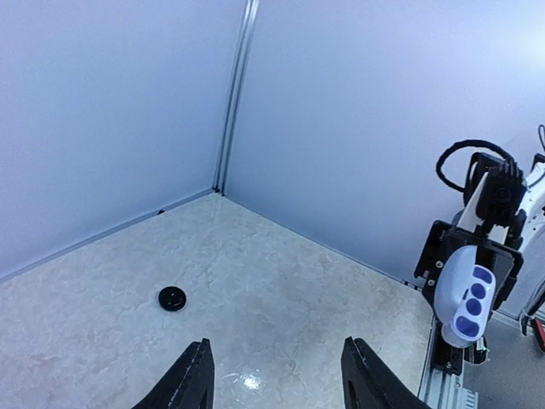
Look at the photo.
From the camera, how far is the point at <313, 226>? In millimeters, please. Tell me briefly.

Looking through the camera, the point at <313, 226> is about 864 millimeters away.

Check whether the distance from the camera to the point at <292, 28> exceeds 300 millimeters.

Yes

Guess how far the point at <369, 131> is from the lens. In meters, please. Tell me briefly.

From the viewpoint of this photo, the point at <369, 131> is 0.707 meters away.

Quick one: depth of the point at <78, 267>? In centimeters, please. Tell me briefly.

In this image, the depth of the point at <78, 267> is roughly 50.1 centimeters.

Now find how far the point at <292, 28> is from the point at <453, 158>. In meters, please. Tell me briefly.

Straight-line distance, the point at <453, 158> to the point at <292, 28>: 0.533 meters.

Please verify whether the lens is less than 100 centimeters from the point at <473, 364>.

Yes

